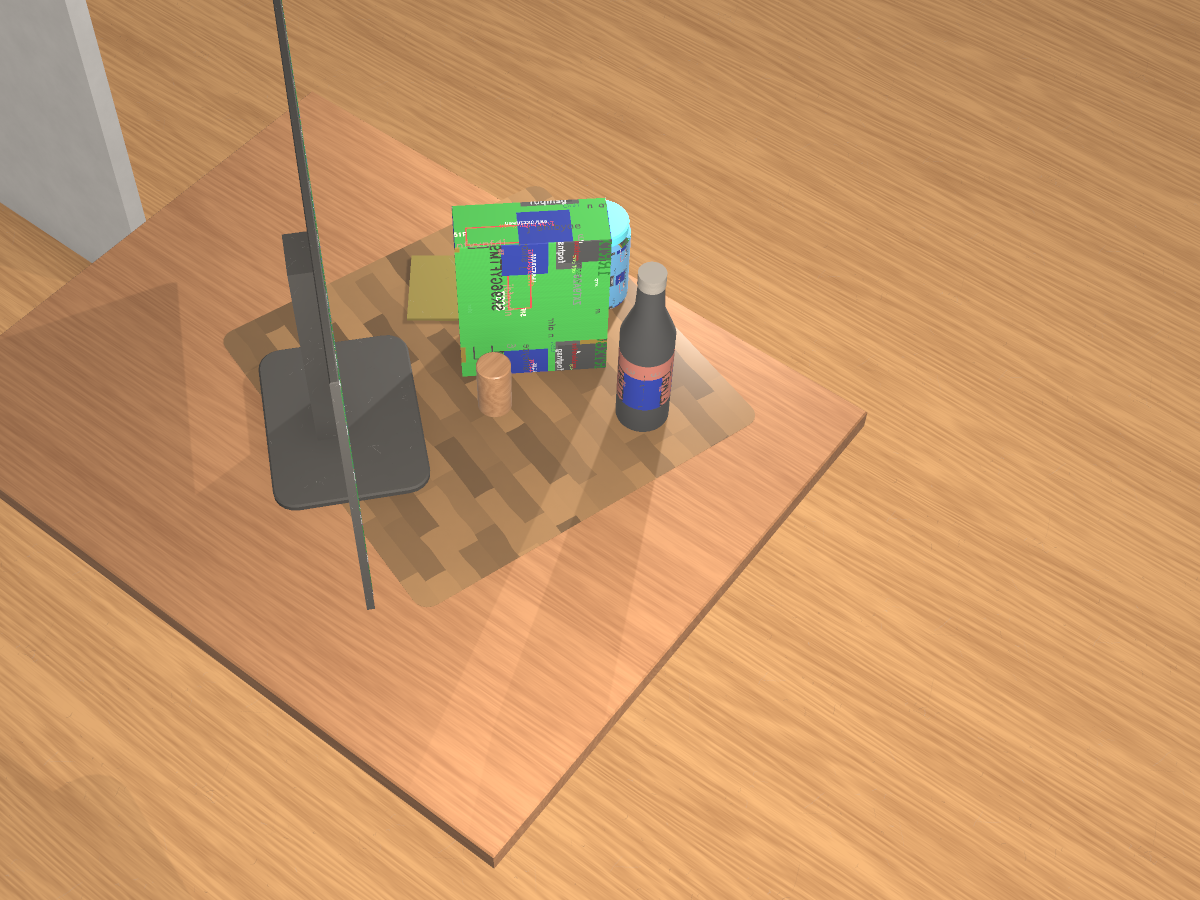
Query: Camera distance of the surface at (661, 338), in feet?
Result: 5.8 ft
Query: Find the distance between the surface at (486, 467) and the camera. Answer in feet.
Result: 6.1 ft
Query: Camera-to-box @ (533, 283) range, in feet?
Result: 5.9 ft
Query: How distant is the monitor @ (364, 382) from the box @ (533, 283), in feet?
Result: 0.8 ft
Query: What's the camera depth reading for the monitor @ (364, 382), in feet?
Result: 6.2 ft
Query: Depth ordering question: the surface at (749, 827) in front of the bottle @ (646, 354) relative to the camera? Answer yes or no.
Result: no
Query: How much is the distance from the cylinder @ (494, 384) to the bottle @ (646, 354), in feet?
Result: 0.6 ft
